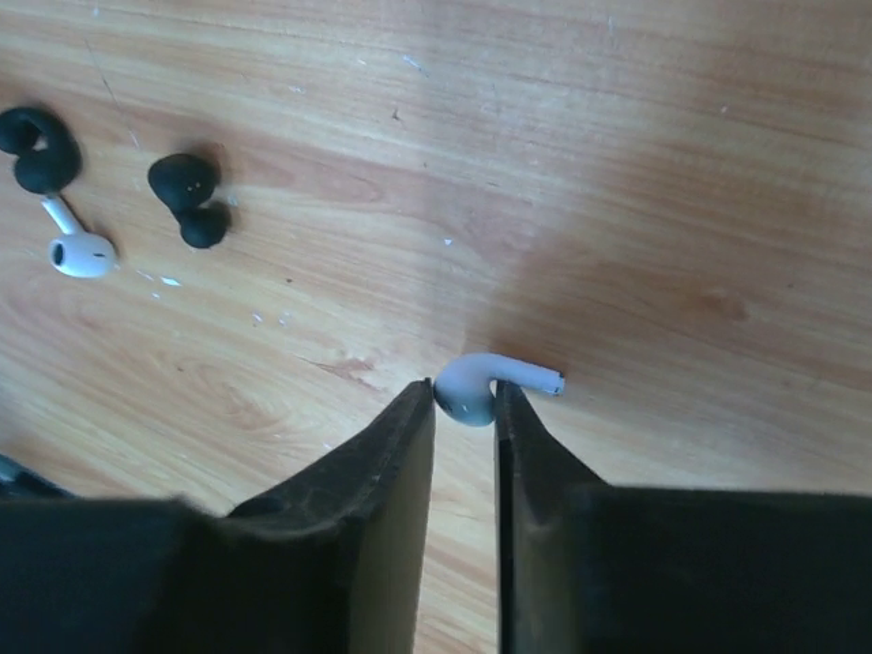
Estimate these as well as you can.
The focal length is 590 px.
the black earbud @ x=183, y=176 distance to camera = 15.4 cm
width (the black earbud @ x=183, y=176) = 1.5 cm
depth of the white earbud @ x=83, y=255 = 19.6 cm
